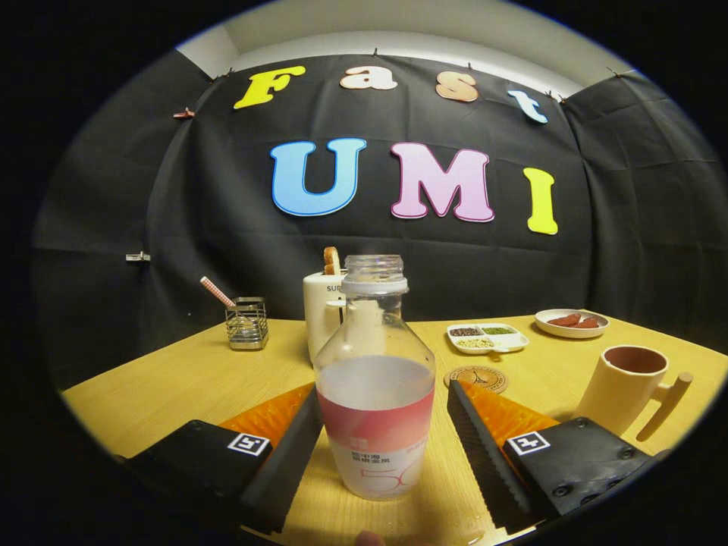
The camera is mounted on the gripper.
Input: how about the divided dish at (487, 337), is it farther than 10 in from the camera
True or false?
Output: true
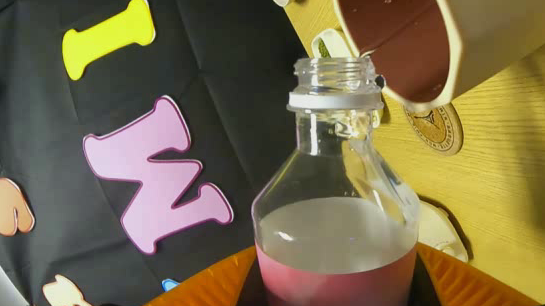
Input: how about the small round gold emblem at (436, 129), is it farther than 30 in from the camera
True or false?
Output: false
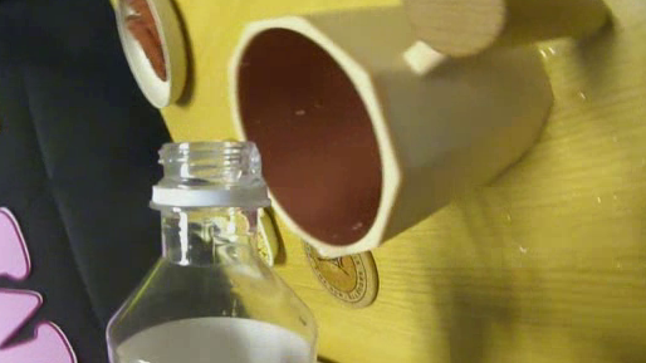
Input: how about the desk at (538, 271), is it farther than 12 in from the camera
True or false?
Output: false
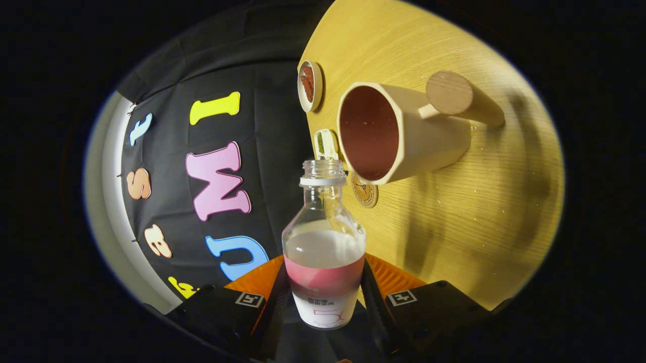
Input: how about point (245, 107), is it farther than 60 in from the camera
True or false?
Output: false
